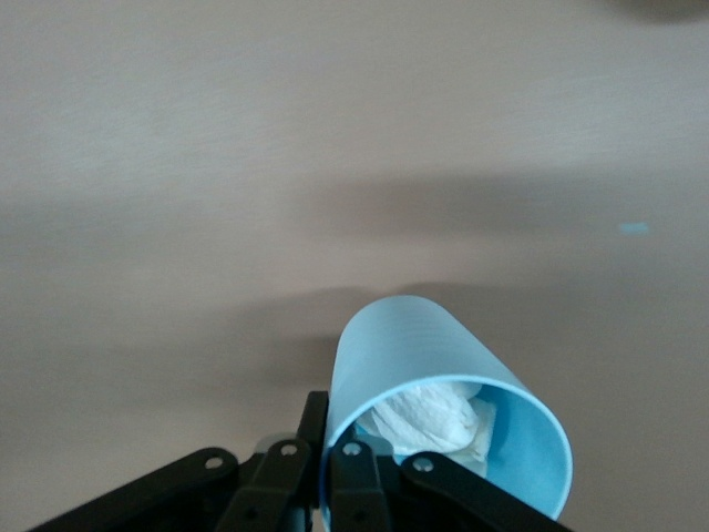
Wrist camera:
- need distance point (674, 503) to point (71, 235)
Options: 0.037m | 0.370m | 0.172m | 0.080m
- 0.370m
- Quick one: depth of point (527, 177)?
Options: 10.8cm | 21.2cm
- 21.2cm
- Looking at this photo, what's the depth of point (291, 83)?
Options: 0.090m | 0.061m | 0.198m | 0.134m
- 0.198m
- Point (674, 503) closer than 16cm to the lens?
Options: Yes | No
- No
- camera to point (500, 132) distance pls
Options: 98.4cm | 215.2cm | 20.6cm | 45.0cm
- 20.6cm
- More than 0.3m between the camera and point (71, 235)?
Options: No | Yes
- No
